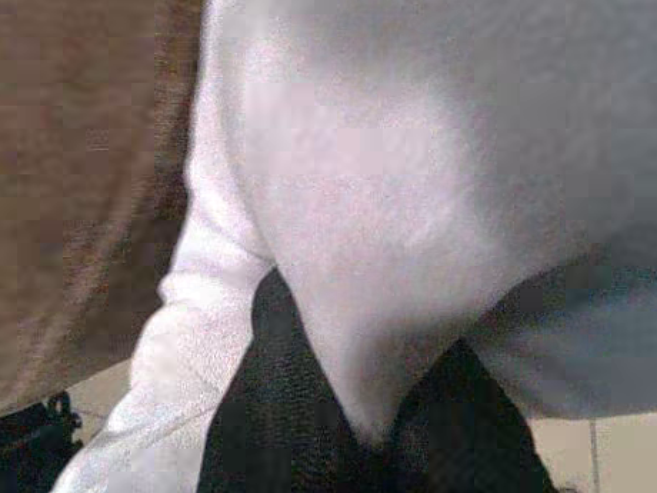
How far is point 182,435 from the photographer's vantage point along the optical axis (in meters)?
0.10

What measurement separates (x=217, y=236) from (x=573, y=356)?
0.07 m

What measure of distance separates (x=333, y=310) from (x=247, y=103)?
0.03m

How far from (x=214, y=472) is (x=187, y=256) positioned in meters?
0.07

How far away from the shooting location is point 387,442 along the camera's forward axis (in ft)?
0.21

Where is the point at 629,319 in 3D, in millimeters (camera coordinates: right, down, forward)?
(43, 10, 85)

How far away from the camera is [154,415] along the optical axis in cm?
10.7

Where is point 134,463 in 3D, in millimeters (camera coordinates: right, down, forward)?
(-35, 39, 102)

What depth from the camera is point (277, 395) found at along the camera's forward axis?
6.2cm

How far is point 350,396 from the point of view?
0.06 meters

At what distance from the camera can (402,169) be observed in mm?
56

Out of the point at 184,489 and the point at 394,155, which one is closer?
the point at 394,155

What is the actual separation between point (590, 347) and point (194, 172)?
80 mm

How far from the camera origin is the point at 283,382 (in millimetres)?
62

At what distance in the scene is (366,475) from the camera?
2.48 inches

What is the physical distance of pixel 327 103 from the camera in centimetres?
6.0

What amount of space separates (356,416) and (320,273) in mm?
16

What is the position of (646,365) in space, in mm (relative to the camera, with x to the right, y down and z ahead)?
(49, 18, 91)

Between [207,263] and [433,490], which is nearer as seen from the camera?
[433,490]
